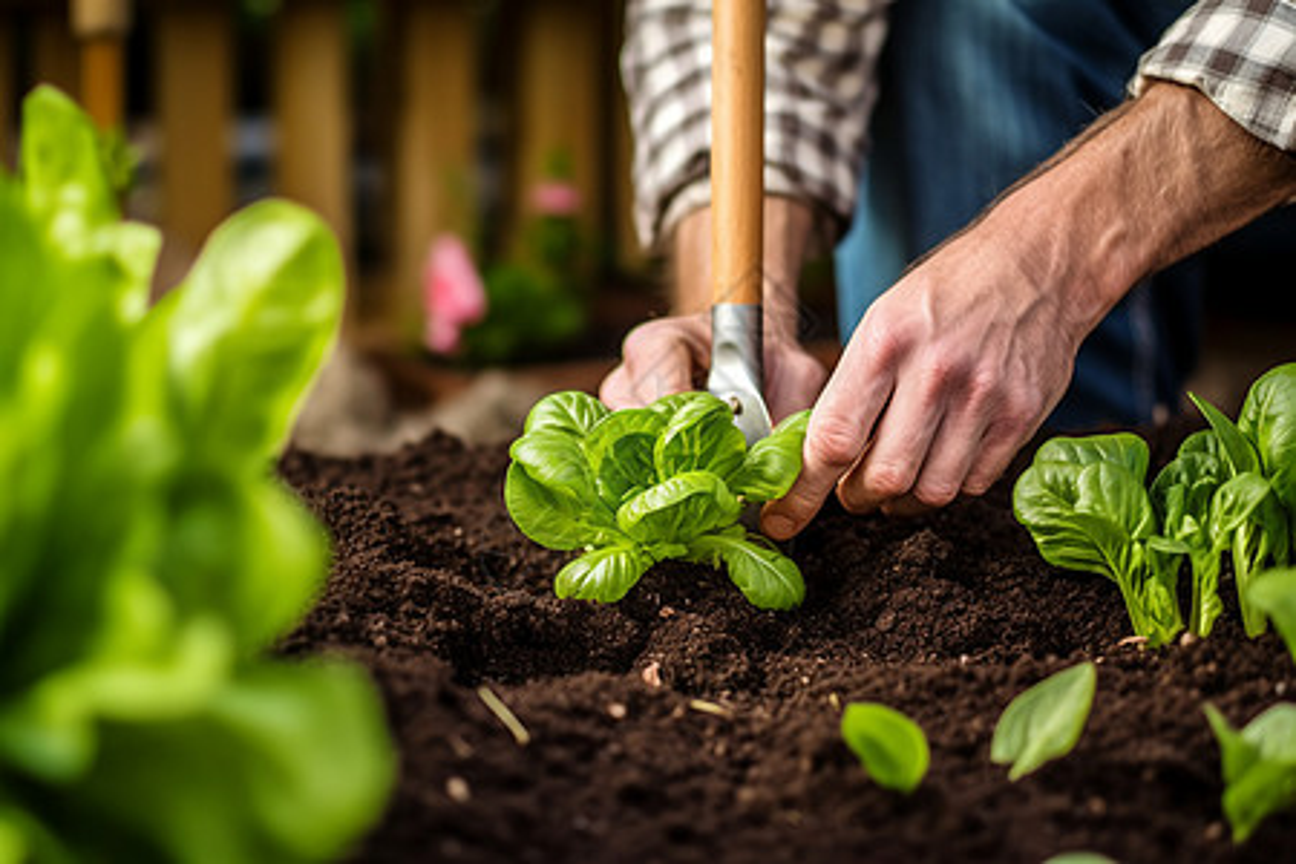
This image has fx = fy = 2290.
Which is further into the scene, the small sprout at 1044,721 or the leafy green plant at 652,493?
leafy green plant
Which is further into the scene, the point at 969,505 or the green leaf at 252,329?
point at 969,505
